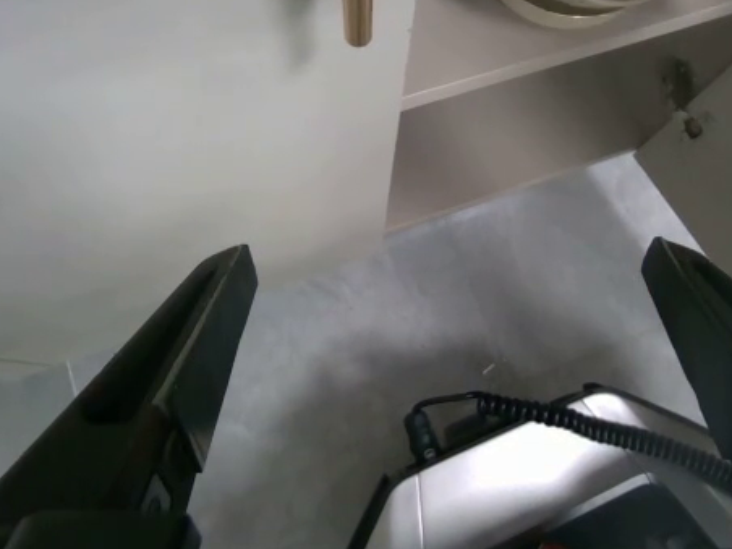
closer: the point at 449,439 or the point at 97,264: The point at 97,264.
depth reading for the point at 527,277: 0.773 m.
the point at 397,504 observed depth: 0.475 m.
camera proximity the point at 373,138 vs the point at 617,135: The point at 373,138.
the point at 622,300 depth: 0.766 m.
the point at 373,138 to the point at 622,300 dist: 0.565 m.
